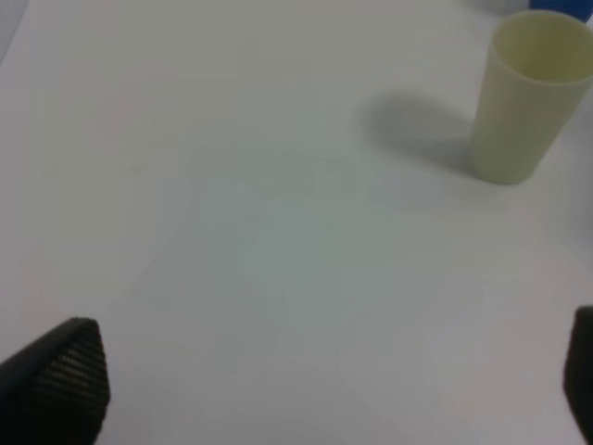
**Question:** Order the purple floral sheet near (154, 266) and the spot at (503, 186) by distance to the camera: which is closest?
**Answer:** I can't spot any purple floral sheet.

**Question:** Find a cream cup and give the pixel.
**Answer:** (526, 97)

